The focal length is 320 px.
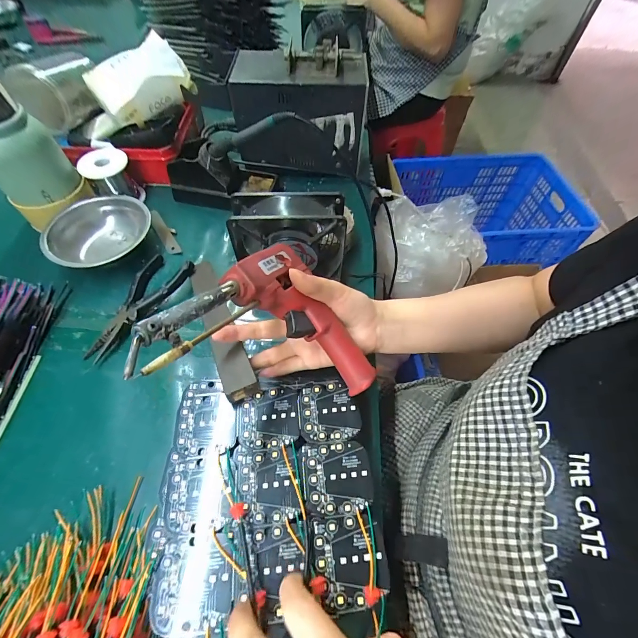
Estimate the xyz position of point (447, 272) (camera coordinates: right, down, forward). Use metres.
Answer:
(0.254, -0.093, 0.638)

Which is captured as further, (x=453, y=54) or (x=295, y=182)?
(x=453, y=54)

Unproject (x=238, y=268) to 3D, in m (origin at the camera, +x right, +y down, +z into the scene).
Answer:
(-0.059, -0.037, 0.234)

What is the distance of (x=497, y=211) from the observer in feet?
4.568

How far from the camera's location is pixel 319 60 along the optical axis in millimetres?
427

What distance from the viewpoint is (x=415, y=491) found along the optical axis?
0.357 metres

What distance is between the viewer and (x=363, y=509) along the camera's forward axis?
24.7 cm

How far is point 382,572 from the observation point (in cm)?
22.6

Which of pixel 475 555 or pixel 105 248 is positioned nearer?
pixel 475 555

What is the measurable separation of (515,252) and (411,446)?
2.999ft

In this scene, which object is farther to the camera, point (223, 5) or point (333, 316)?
point (223, 5)

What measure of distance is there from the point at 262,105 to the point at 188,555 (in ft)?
1.644

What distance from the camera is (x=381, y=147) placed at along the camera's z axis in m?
1.370

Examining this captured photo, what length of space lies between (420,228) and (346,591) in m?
0.568

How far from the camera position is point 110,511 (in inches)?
11.06

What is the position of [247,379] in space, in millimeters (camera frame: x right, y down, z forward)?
(-64, 54, 286)

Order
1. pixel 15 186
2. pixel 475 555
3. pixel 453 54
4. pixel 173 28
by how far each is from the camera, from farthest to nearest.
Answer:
pixel 453 54 > pixel 173 28 > pixel 15 186 > pixel 475 555

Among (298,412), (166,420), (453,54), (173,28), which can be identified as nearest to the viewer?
(298,412)

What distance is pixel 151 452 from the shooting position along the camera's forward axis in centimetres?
31.3

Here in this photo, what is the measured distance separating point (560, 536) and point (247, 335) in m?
0.258

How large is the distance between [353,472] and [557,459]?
14.1 centimetres

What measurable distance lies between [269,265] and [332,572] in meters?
0.229

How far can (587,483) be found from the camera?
17.2 cm
